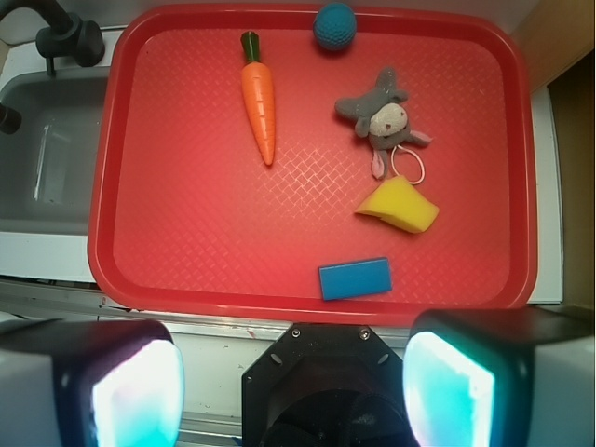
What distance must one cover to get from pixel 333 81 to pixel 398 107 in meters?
0.077

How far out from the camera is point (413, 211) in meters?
0.258

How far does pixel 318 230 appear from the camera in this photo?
285mm

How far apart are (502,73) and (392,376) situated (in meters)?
0.315

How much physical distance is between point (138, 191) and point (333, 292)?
20.9 cm

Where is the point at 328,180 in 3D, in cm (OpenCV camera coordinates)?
(4.2, -4.5, 28.9)

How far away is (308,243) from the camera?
28.4cm

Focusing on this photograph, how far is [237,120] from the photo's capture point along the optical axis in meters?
0.298

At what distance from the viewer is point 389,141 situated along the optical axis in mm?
268

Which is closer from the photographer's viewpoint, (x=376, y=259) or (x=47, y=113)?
(x=376, y=259)

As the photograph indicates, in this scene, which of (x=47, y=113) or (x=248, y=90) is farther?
(x=47, y=113)

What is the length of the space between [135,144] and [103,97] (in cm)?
8.0

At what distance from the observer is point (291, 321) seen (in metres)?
0.273

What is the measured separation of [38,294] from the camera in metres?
0.298

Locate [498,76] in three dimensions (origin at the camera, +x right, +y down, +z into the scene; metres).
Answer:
(0.219, -0.153, 0.291)

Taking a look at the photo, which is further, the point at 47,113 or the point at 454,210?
the point at 47,113

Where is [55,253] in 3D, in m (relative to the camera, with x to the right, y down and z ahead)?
(-0.234, 0.027, 0.302)

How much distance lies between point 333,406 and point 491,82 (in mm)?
330

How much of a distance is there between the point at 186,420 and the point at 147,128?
0.286 meters

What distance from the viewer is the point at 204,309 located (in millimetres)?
274

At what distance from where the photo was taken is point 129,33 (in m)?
0.294
